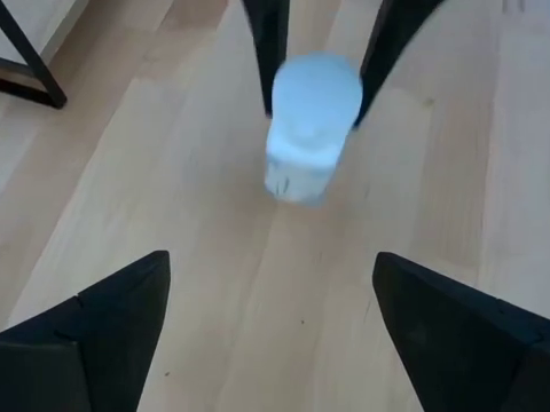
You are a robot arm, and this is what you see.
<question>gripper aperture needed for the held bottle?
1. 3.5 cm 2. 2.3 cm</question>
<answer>1. 3.5 cm</answer>
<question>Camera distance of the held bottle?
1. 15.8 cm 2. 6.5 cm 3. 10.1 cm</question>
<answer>1. 15.8 cm</answer>
